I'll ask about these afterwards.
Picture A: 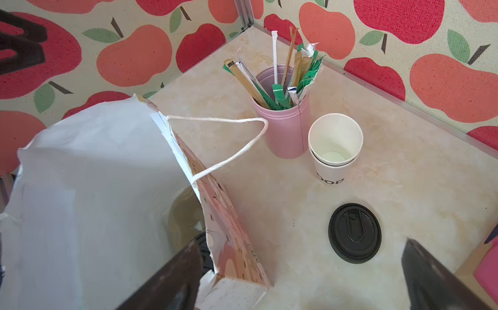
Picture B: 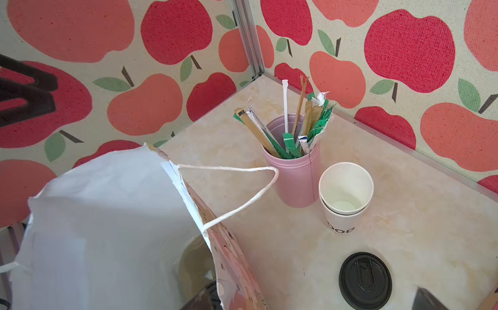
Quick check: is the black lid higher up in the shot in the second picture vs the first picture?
no
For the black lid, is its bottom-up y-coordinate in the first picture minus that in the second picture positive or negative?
positive
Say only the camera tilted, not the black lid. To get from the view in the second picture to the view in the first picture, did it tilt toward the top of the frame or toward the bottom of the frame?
toward the bottom of the frame
